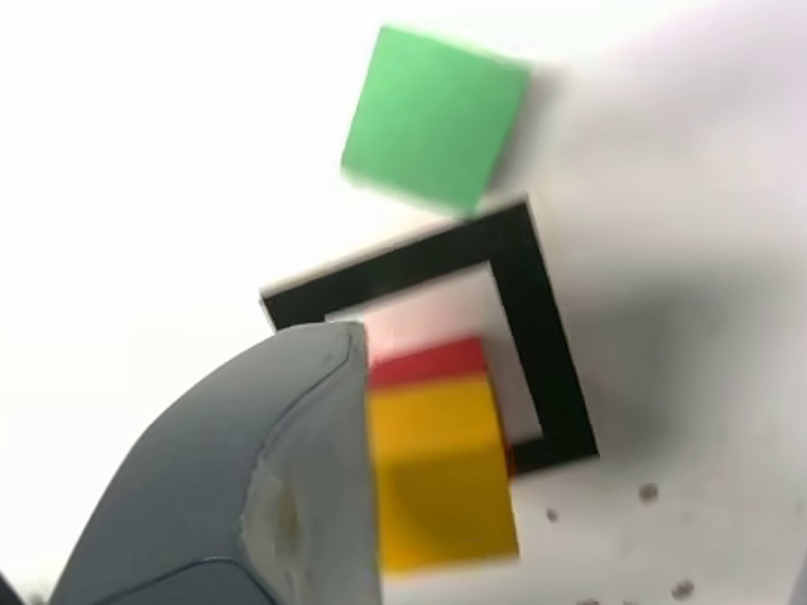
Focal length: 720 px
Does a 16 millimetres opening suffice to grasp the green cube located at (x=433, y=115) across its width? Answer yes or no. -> No
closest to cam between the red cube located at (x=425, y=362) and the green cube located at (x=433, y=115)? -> The green cube
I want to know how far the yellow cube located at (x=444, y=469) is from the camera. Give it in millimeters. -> About 199 millimetres
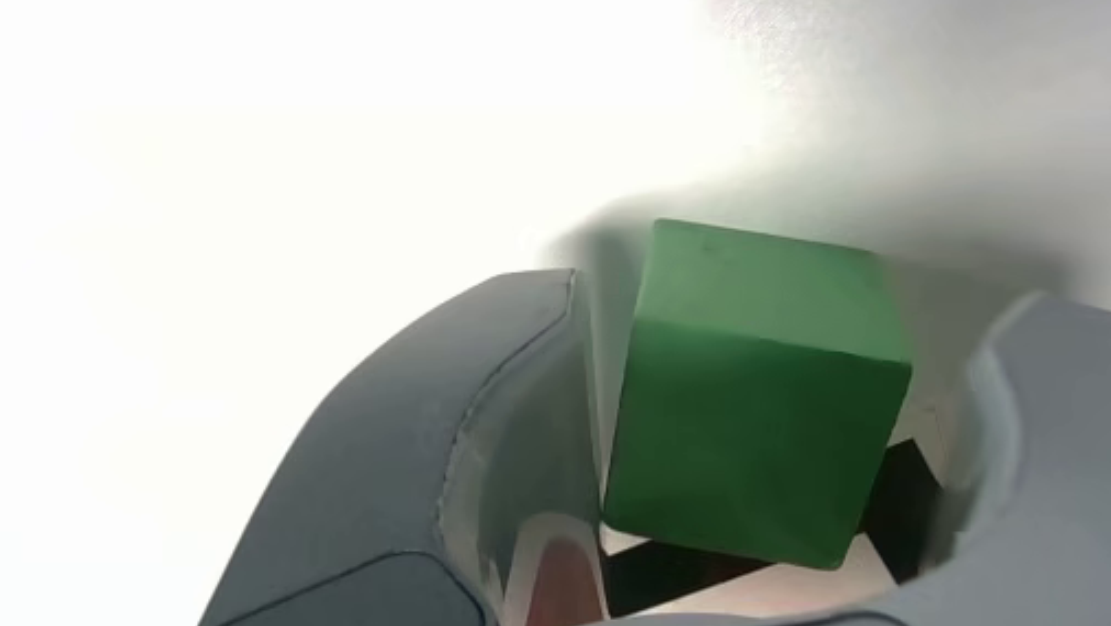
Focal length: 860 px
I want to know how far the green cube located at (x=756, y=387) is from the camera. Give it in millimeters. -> About 117 millimetres
